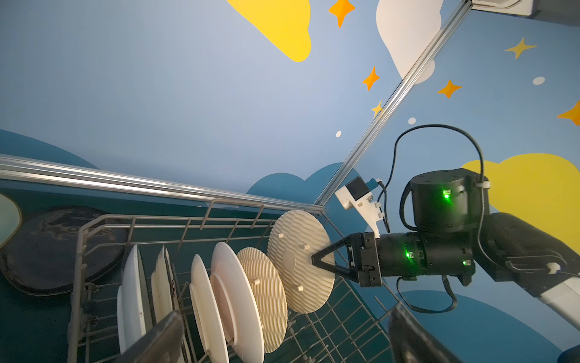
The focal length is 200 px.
Operator: Depth check: which is nearer the camera, the point at x=55, y=206 or the point at x=312, y=161?
Robot: The point at x=55, y=206 is closest.
Operator: Guess how far the point at x=520, y=222 is from the lens.
Robot: It's about 24.9 cm away.
Operator: Would the point at x=397, y=14 be farther from the viewpoint than the point at x=120, y=179? Answer yes or no.
Robot: yes
Operator: Looking at this photo, would you say the point at x=415, y=240 is nearer to the camera than the point at x=319, y=125? Answer yes or no.
Robot: yes
Operator: Compute the norm of the vector from the point at x=120, y=179 to the point at x=312, y=161.
Robot: Straight line: 60.7 cm.
